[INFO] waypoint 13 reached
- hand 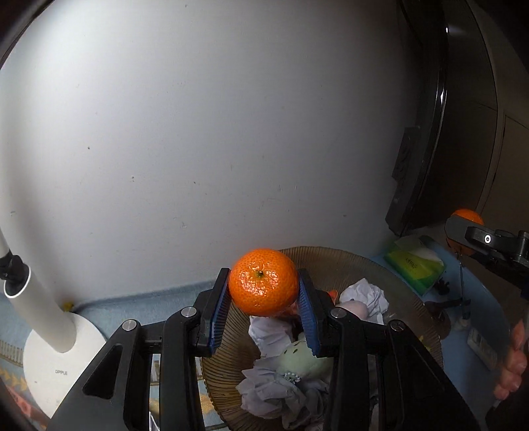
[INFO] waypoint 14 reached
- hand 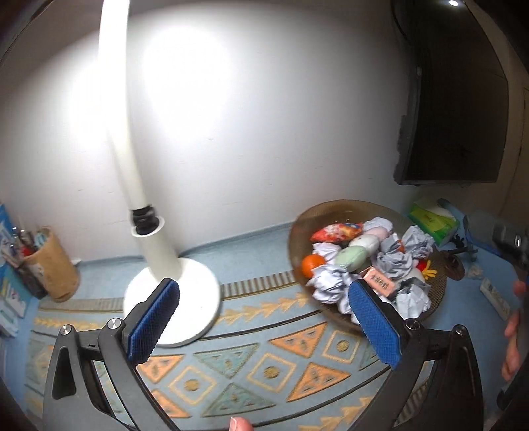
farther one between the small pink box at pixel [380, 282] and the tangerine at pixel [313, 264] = tangerine
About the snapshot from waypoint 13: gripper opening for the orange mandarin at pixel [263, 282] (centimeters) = 4
